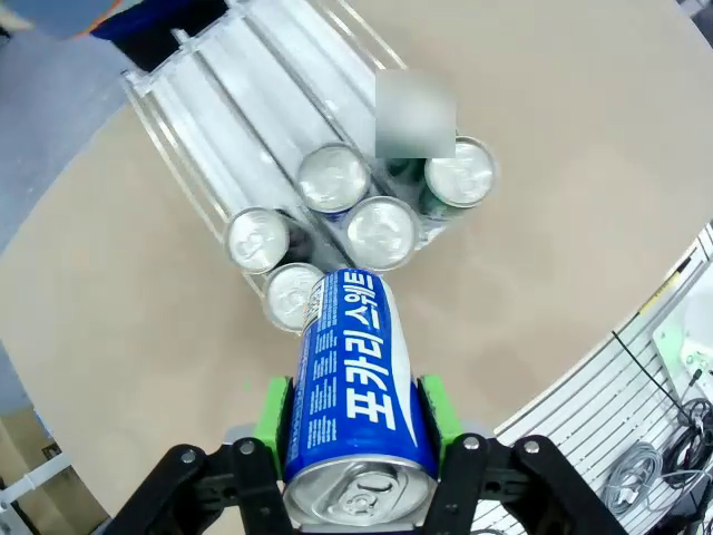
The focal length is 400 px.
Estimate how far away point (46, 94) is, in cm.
134.8
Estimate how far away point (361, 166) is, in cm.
27.4
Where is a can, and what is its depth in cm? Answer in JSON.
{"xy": [360, 463], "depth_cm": 9.7}
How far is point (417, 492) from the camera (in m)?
0.103
